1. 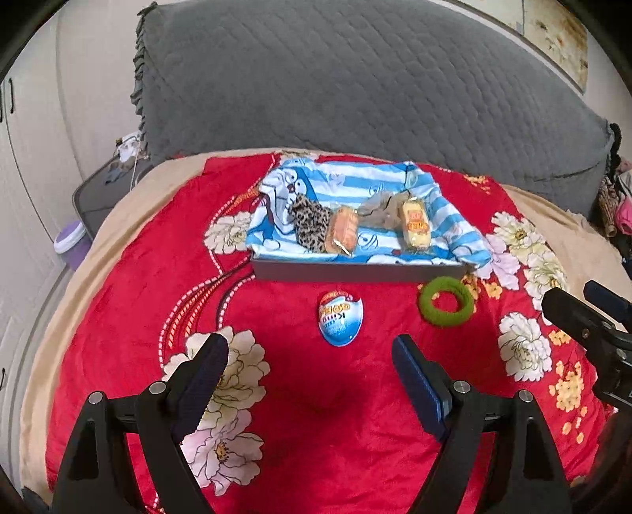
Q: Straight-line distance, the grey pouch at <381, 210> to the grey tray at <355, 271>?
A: 11.8 centimeters
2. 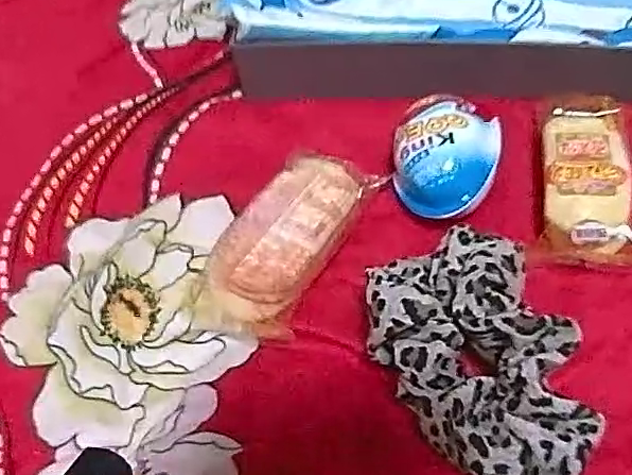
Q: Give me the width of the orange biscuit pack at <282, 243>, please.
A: 4.2 centimeters
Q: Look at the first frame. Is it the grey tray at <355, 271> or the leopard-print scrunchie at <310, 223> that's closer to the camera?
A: the grey tray
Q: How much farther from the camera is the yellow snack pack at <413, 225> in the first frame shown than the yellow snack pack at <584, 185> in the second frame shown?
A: 5.6 centimeters
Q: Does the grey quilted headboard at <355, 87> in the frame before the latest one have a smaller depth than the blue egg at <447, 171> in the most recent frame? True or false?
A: false
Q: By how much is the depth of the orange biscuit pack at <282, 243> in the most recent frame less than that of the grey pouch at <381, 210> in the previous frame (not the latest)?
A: 9.5 centimeters
